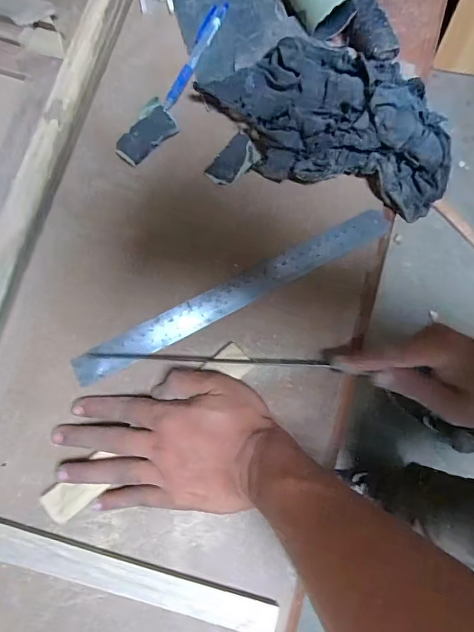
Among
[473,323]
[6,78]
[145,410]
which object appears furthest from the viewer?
[473,323]

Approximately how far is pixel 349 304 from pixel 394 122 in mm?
168

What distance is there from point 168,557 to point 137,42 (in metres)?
0.491

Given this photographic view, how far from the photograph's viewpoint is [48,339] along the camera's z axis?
36.5 centimetres

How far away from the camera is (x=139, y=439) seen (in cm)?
33.5

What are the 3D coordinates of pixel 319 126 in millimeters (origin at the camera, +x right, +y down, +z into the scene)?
(75, -172, 370)

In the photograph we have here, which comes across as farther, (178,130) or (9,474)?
(178,130)

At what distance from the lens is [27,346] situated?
0.361 metres

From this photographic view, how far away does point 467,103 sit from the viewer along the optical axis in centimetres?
126.2

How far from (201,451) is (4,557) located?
0.187 metres

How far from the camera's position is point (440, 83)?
4.167ft

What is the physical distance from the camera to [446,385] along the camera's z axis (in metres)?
0.335

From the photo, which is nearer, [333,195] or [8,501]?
[8,501]

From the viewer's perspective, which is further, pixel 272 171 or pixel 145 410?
pixel 272 171

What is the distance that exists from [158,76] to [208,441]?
366 mm

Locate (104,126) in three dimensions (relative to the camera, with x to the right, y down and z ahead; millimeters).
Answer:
(-131, -187, 402)

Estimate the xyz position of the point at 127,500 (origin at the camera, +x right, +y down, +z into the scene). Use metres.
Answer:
(-0.092, 0.154, 0.341)

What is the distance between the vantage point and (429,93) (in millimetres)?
1263

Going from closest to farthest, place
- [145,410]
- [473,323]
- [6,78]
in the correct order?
[145,410] < [6,78] < [473,323]

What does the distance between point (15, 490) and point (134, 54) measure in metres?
0.430

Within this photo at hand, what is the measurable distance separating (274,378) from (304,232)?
14.5cm

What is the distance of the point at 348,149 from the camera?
1.254 feet

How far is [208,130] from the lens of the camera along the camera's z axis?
412mm
